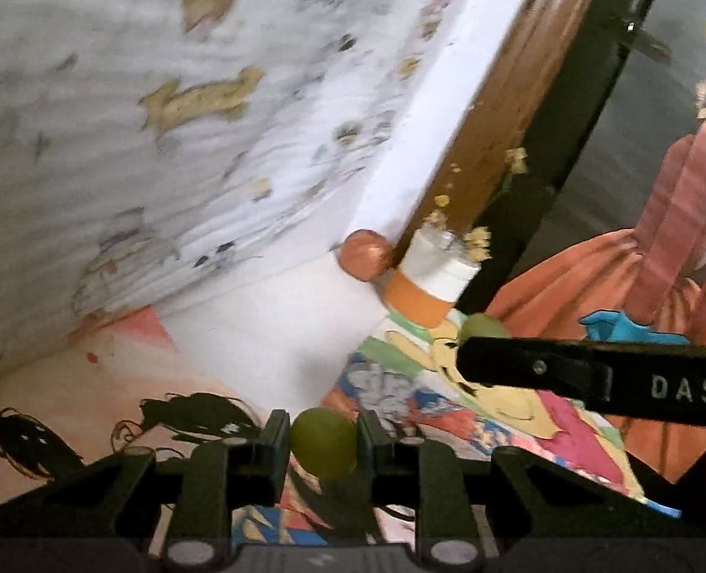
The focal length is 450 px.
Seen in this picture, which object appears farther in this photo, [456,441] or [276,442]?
[456,441]

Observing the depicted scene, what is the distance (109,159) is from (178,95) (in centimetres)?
3.8

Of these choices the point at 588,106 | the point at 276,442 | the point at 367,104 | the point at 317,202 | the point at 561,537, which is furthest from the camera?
the point at 588,106

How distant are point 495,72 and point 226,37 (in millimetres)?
457

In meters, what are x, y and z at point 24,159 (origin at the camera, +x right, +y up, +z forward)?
(-0.102, 0.042, 0.110)

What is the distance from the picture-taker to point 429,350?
1.552 feet

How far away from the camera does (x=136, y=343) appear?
0.244 m

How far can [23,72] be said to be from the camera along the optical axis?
9.2cm

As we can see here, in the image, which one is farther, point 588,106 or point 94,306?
point 588,106

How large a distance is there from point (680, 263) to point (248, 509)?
0.803 metres

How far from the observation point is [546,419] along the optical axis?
1.500 ft

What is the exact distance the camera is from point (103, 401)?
20.2cm

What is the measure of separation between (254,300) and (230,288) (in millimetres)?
24

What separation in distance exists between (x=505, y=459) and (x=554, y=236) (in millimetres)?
726

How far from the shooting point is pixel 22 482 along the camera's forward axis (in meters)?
0.137

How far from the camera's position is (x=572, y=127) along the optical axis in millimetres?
677

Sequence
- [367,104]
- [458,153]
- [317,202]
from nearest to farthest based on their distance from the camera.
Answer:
[367,104] < [317,202] < [458,153]

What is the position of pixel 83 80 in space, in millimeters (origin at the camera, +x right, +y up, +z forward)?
(-84, 68, 113)

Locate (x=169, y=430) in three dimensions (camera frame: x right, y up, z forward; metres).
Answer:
(-0.097, -0.076, 0.215)

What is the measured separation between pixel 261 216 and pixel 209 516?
25.4 cm

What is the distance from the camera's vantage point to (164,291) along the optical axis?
0.250 m

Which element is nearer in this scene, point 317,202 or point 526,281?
point 317,202

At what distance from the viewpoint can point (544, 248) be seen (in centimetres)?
74.0
